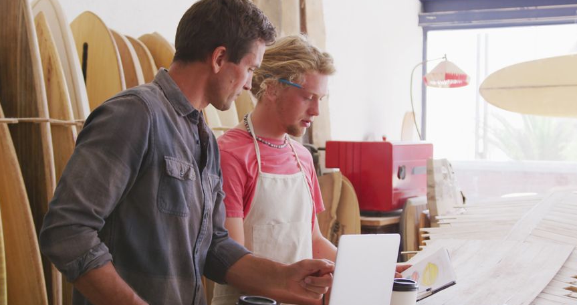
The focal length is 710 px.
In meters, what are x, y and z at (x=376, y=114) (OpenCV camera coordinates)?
(0.87, -0.38, 7.01)

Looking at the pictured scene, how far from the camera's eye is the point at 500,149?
800 centimetres

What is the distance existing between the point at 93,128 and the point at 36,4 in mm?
1532

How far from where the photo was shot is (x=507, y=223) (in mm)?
2680

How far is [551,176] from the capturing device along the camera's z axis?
308 inches

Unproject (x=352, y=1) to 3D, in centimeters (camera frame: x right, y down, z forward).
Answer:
(58, -138, 643)

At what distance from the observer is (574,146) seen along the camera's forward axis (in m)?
7.71

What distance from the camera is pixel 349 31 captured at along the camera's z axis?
636 cm

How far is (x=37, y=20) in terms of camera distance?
2.57 meters

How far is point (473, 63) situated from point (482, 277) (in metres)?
6.18

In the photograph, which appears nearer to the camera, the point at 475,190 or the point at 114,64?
the point at 114,64

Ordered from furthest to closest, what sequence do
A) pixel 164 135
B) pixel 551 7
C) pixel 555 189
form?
1. pixel 551 7
2. pixel 555 189
3. pixel 164 135

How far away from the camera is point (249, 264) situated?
5.83 ft

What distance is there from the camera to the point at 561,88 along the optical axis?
158 inches

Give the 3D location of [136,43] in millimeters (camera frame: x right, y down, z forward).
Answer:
(-696, -496, 3237)

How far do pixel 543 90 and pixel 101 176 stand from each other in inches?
130

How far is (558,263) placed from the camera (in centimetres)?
211

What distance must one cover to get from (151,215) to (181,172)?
13 centimetres

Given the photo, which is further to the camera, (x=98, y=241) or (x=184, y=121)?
(x=184, y=121)

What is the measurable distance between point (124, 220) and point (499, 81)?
3.32 m

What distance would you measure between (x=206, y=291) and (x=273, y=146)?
1.02 m

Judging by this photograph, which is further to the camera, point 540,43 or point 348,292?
point 540,43

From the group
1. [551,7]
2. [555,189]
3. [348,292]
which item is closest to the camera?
[348,292]
